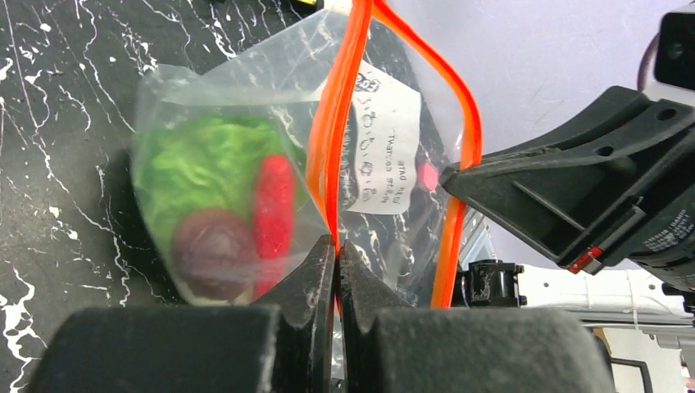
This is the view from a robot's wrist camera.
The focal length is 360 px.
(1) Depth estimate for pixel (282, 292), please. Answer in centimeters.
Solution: approximately 9 centimeters
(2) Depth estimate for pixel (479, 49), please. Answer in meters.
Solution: approximately 0.69 meters
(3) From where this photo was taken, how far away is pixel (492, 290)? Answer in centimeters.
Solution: approximately 53 centimeters
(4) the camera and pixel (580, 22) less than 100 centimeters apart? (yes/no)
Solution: yes
